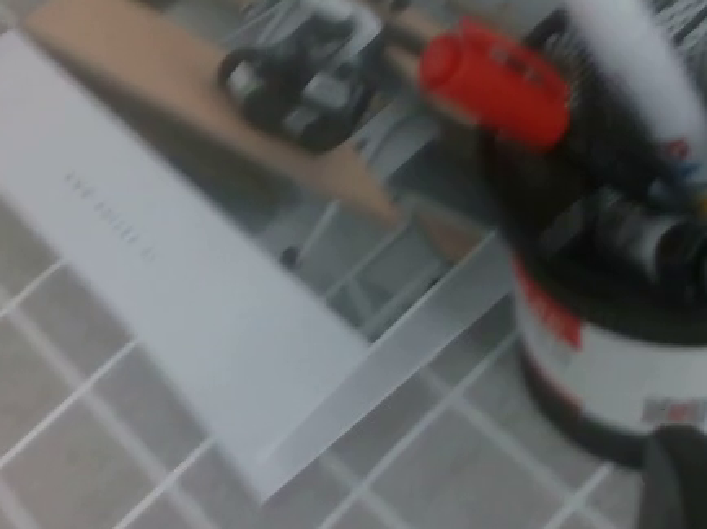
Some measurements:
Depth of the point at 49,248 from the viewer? Approx. 14 inches
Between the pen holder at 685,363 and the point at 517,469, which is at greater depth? The point at 517,469
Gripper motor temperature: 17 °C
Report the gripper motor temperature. 17 °C
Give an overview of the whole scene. A blurry view shows an open white box lying on a tiled or gridded surface, with a dark object with round parts near the top. On the right is a dark round container with a white and red label, holding markers and other items.
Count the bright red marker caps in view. There is one bright red marker cap.
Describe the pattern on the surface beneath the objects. Grey squares with pale grid lines
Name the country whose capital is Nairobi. Kenya
